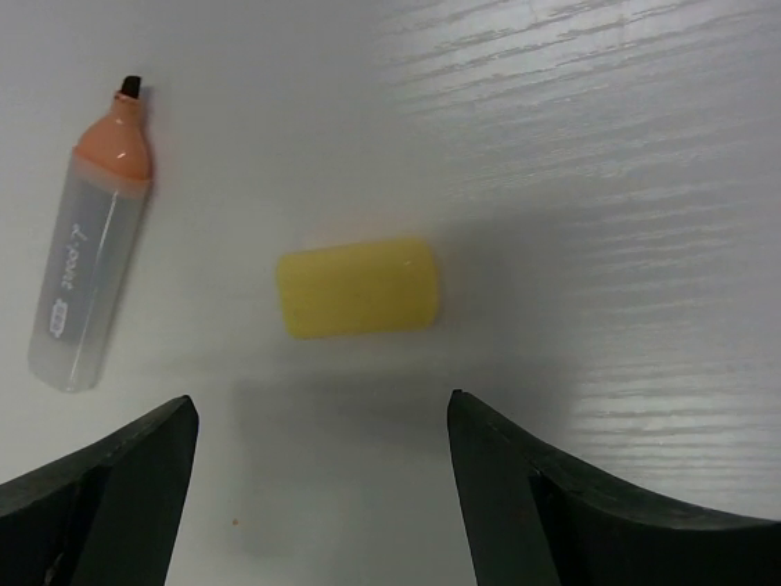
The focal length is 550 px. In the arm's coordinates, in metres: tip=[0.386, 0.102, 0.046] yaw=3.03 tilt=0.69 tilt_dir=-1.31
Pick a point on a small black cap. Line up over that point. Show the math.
Small black cap: at (130, 89)
Going straight down, the gripper lands at: (342, 384)
Offset right in the picture ≈ -0.056 m
Offset up in the picture ≈ 0.085 m
Picture right, in the arm's axes = (cos(yaw), sin(yaw)) = (cos(3.03), sin(3.03)) = (-0.994, 0.111)
Picture up, in the arm's axes = (-sin(yaw), cos(yaw)) = (-0.111, -0.994)
Move = offset right × picture right + offset up × picture up = -0.056 × (-0.994, 0.111) + 0.085 × (-0.111, -0.994) = (0.046, -0.091) m
Goal = tip + move = (0.386, 0.102) + (0.046, -0.091) = (0.432, 0.011) m
Distance to move = √(0.046² + (-0.091)²) = 0.102 m
Lined up before the move (within 0.02 m)? 0.102 ≥ 0.02, so no
